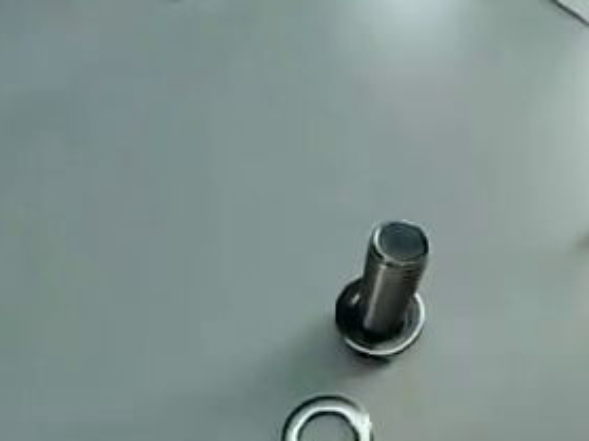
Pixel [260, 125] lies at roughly 10.6 inches from the camera.
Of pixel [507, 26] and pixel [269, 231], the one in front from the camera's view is pixel [269, 231].
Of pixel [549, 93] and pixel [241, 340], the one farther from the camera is pixel [549, 93].
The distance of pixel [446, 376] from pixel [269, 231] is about 4.3 inches.
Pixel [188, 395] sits 6.8 inches from the camera.
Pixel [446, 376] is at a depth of 6.8 inches.
